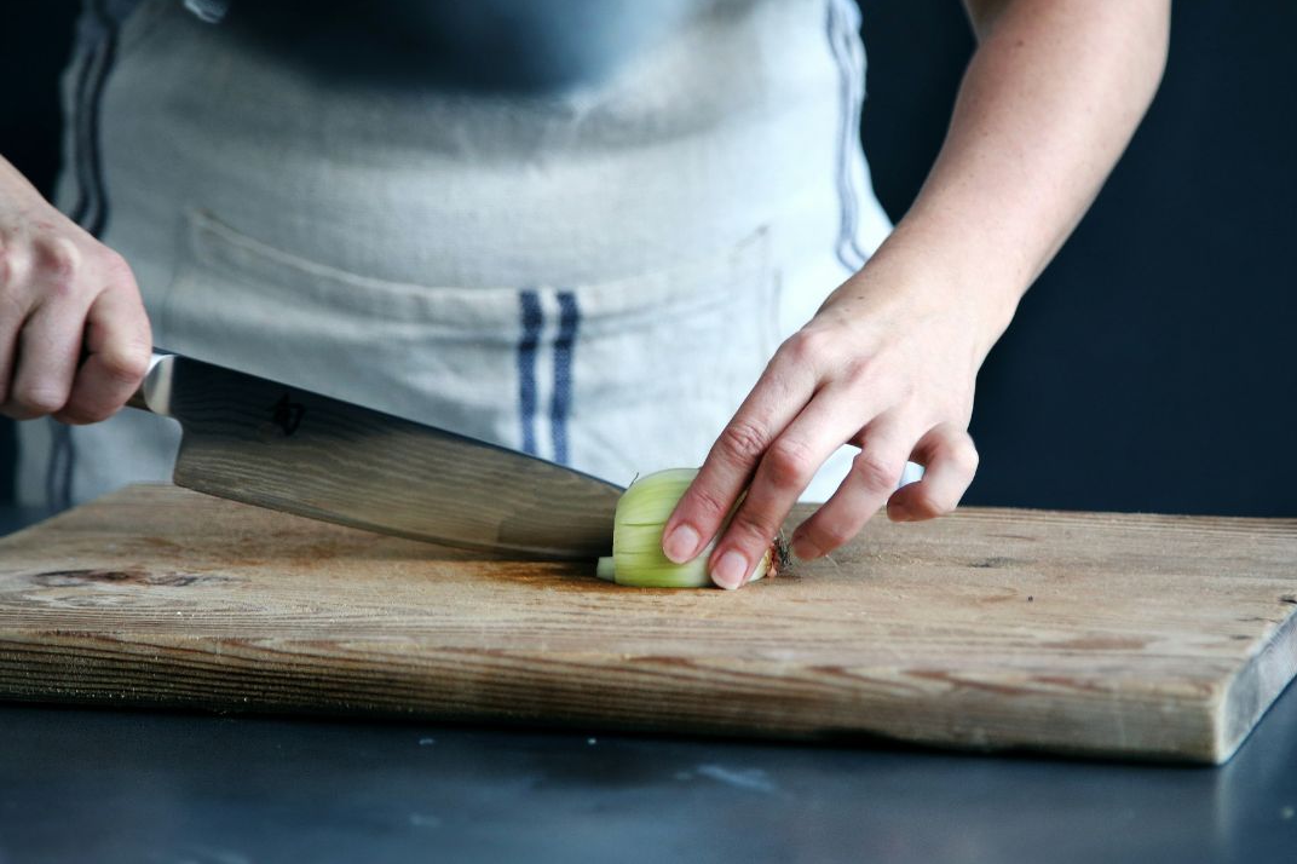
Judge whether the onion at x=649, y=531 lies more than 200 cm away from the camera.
no

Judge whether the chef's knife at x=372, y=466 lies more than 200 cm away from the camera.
no

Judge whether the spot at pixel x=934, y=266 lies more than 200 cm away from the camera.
no

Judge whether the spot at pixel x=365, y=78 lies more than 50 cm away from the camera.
yes

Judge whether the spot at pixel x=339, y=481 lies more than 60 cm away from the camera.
yes

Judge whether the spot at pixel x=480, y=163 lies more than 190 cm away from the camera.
no

